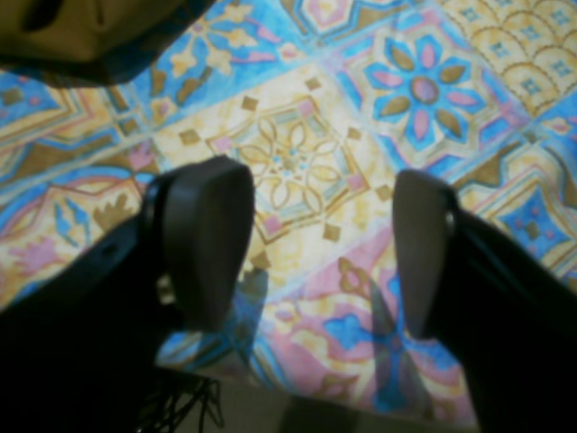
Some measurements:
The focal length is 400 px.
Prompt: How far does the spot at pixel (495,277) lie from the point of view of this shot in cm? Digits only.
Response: 6.9

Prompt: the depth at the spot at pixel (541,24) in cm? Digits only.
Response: 22.6

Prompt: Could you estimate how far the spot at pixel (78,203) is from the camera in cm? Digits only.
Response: 15.8

